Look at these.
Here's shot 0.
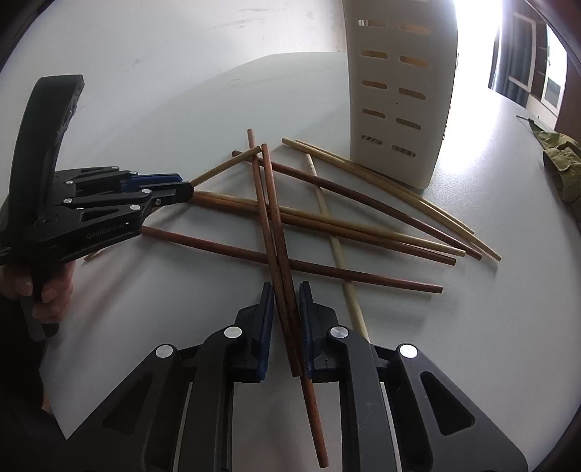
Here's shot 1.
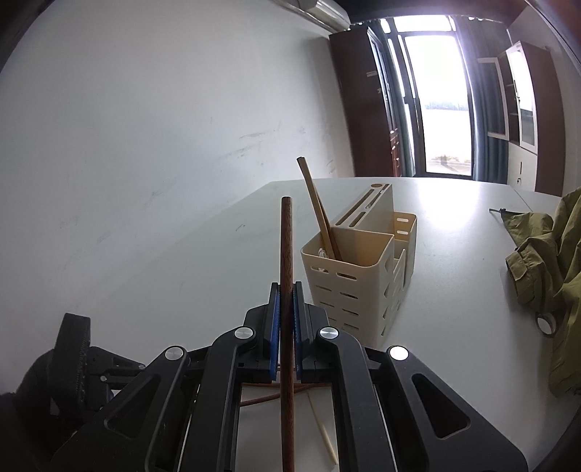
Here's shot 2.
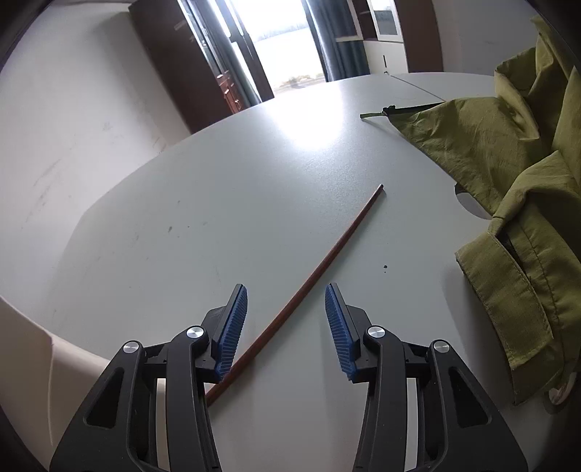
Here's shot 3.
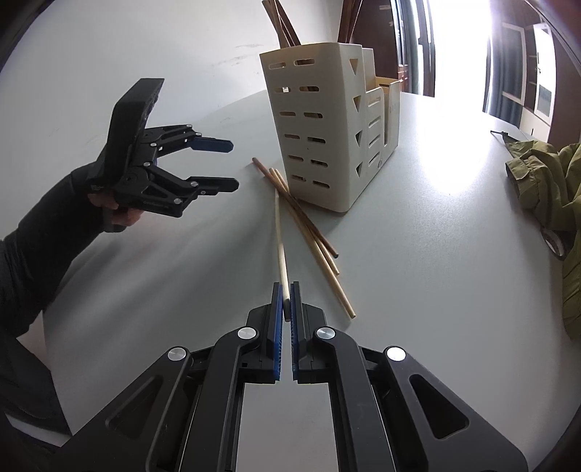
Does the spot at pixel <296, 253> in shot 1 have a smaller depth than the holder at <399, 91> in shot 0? nope
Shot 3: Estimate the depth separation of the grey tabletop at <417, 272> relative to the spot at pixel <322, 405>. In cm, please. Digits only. 5.3
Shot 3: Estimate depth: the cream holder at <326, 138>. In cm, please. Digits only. 17.7
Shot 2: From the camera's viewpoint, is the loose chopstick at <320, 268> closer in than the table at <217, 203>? yep
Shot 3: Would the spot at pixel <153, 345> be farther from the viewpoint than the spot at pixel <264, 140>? nope
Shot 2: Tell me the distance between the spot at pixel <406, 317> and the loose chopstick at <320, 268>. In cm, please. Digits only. 7.1
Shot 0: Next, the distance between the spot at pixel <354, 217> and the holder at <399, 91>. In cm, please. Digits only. 9.3
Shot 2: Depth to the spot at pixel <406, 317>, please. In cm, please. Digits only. 12.1
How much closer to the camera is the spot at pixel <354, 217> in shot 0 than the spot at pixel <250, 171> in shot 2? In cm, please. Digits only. 12.4
